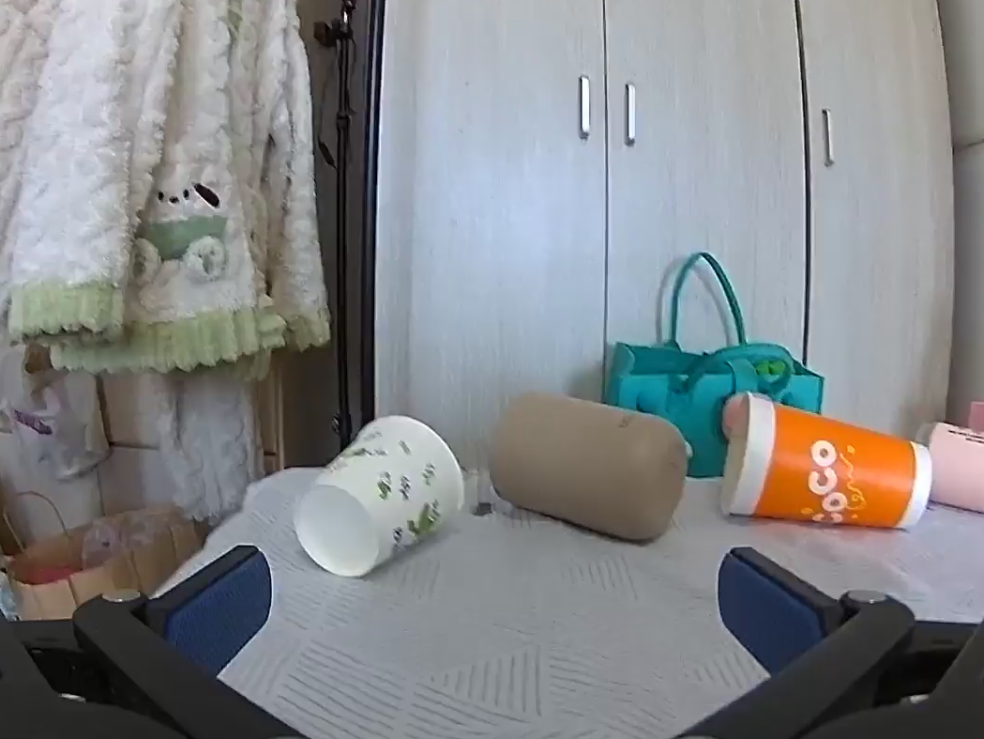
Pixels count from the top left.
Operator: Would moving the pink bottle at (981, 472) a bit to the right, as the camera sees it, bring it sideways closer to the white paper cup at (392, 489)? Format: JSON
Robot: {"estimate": "no"}
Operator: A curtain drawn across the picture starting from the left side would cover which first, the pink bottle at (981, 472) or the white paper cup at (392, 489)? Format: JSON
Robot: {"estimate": "the white paper cup"}
